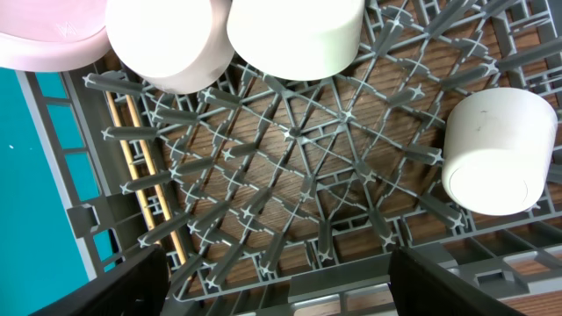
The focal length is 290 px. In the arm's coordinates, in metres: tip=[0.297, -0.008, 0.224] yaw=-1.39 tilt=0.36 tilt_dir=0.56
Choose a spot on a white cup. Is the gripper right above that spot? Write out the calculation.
White cup: at (502, 123)
Spot straight below the gripper: (307, 169)
Gap right in the picture ≈ 0.141 m
Gap up in the picture ≈ 0.048 m
Picture right, in the arm's axes = (cos(yaw), sin(yaw)) = (cos(-1.39), sin(-1.39)) = (0.180, -0.984)
Picture up, in the arm's axes = (-sin(yaw), cos(yaw)) = (0.984, 0.180)
Move = gap right × picture right + gap up × picture up = 0.141 × (0.180, -0.984) + 0.048 × (0.984, 0.180) = (0.073, -0.130) m
New position = tip + move = (0.297, -0.008) + (0.073, -0.130) = (0.370, -0.138) m
Length of the move = √(0.073² + (-0.130)²) = 0.149 m
Lined up (within 0.02 m)? 0.149 ≥ 0.02, so no
